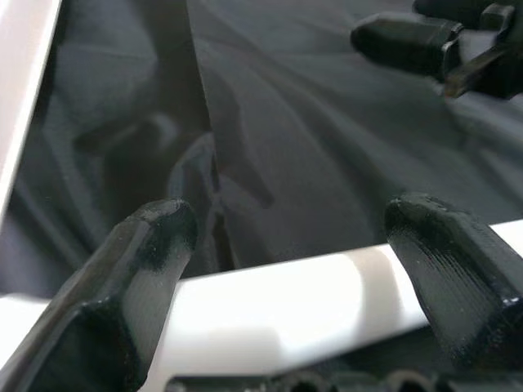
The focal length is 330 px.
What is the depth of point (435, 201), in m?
0.088
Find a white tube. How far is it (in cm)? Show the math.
Pixel: (276, 318)
Opposite edges: (268, 266), (286, 369)
Size in the image = √((286 − 268)² + (369 − 266)²) = 105 px
True size ≈ 3.2 cm
Distance from the camera = focal length × true size ÷ size in the image = 330 × 3.2 ÷ 105 = 10.1 cm
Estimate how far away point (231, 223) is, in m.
0.194
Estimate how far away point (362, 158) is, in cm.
25.8
